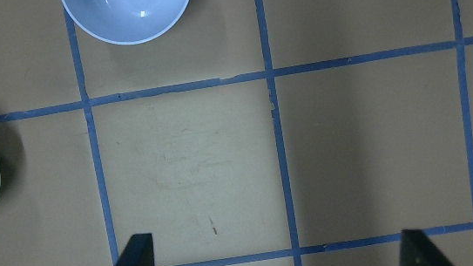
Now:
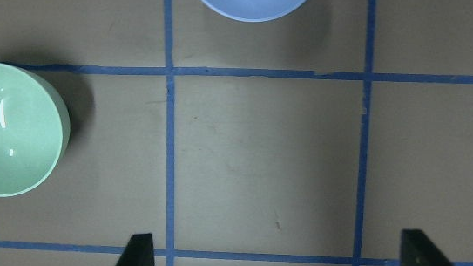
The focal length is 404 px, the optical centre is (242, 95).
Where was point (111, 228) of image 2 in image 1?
[60, 262]
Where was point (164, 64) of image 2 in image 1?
[80, 98]
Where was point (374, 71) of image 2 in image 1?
[274, 67]
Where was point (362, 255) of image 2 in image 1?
[301, 245]
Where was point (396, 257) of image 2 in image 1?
[334, 242]
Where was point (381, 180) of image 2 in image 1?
[304, 169]
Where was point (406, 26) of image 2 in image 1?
[294, 21]
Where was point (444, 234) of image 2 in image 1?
[376, 210]
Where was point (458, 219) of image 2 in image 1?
[386, 193]
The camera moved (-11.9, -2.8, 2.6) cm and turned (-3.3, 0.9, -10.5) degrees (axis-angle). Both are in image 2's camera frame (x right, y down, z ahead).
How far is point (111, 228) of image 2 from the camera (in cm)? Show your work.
In image 1: (60, 262)
Lens distortion: small
With the camera's turn undone = (60, 262) rotated by (3.3, -0.9, 10.5) degrees = (31, 201)
Disparity in x = 31 - 111 = -80 px
Pixels from centre = 31 - 242 = -211 px
Depth = (focal length × move right - pixels from centre × move ahead) / disparity = (404 × (-11.9) - (-211) × 2.6) / (-80) = (-4807.6 - (-548.6)) / (-80) = -4259 / (-80) = 53.2 cm
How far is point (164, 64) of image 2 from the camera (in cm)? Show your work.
In image 1: (80, 98)
Lens distortion: small
With the camera's turn undone = (80, 98) rotated by (3.3, -0.9, 10.5) degrees = (76, 44)
Disparity in x = 76 - 164 = -88 px
Pixels from centre = 76 - 242 = -166 px
Depth = (focal length × move right - pixels from centre × move ahead) / disparity = (404 × (-11.9) - (-166) × 2.6) / (-88) = (-4807.6 - (-431.6)) / (-88) = -4376 / (-88) = 49.7 cm
